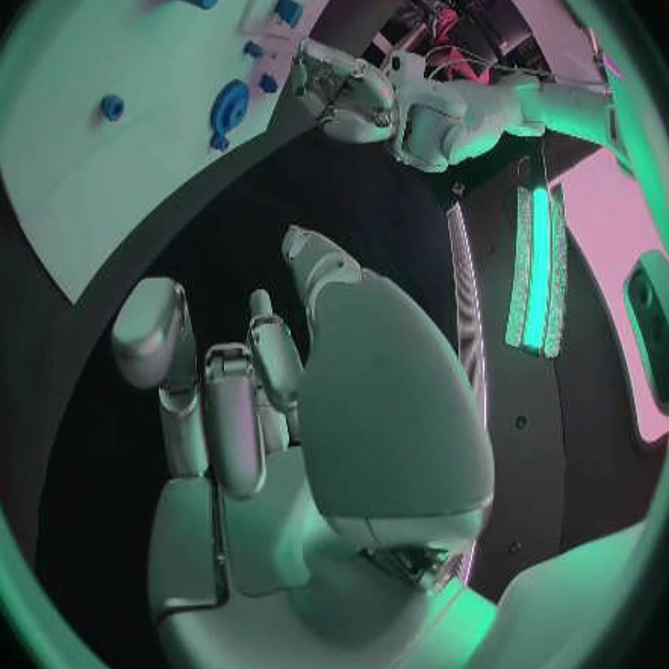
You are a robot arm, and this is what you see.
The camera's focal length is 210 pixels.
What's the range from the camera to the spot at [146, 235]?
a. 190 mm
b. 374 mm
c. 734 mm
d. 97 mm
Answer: a
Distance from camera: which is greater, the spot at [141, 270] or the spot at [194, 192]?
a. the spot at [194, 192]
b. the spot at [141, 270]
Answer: a
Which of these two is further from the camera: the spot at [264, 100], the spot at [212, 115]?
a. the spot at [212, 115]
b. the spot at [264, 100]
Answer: b
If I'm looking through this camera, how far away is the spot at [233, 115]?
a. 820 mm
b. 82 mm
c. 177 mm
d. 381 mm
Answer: c
